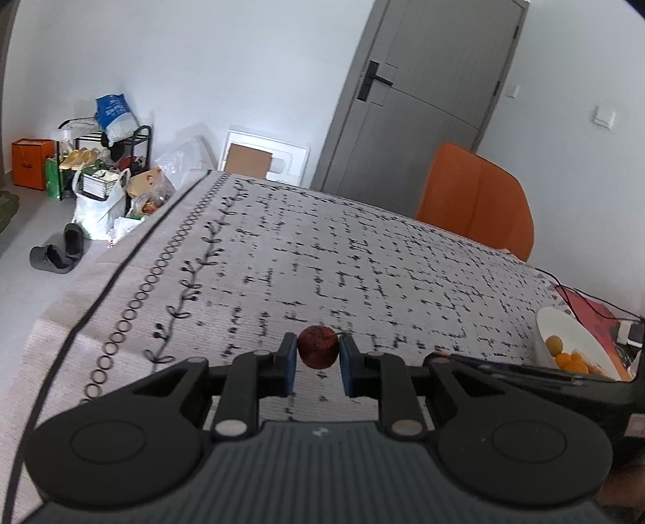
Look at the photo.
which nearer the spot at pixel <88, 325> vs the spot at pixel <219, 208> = the spot at pixel <88, 325>
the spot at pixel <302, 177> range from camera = 1649 millimeters
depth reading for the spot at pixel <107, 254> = 221 millimeters
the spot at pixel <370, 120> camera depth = 1473 millimeters
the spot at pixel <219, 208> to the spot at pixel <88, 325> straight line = 213 millimeters
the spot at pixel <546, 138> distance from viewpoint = 1006 millimeters
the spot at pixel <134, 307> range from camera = 185 millimeters
